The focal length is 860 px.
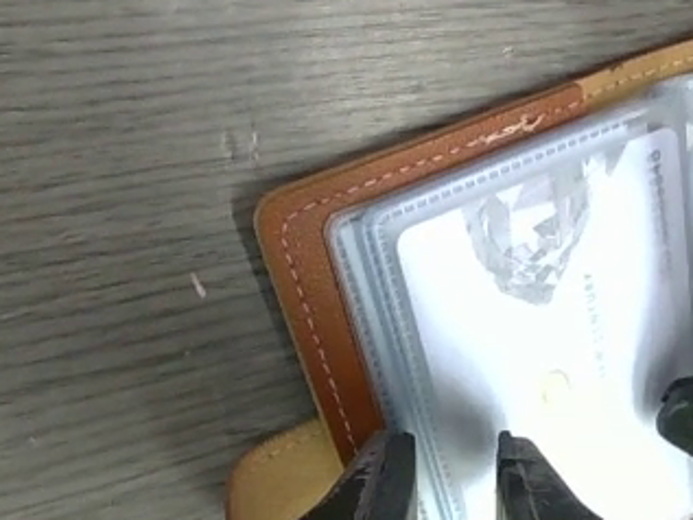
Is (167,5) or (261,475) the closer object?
(167,5)

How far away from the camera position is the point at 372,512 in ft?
0.337

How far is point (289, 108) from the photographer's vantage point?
0.424ft

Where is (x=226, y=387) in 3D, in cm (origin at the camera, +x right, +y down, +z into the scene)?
(-1.9, 2.0, 13.9)

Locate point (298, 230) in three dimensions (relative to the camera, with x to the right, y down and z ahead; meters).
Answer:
(-0.007, -0.004, 0.131)

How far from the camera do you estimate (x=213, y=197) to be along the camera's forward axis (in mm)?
129

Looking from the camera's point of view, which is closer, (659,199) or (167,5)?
(167,5)

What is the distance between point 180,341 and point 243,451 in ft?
0.075

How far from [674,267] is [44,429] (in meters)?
0.108

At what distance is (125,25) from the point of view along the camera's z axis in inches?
4.67

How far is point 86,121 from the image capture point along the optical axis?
0.120 meters

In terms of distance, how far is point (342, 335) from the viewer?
5.41 inches

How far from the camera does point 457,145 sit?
0.137 m

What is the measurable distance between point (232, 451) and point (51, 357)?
3.2 centimetres

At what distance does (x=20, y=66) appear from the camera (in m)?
0.116

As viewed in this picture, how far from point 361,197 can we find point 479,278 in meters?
0.023

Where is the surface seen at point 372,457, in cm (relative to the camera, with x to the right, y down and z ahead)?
(0.4, 3.0, 12.7)

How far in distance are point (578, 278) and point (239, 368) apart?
0.192ft

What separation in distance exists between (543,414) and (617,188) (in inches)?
1.66

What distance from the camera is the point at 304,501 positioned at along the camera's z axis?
14.6cm
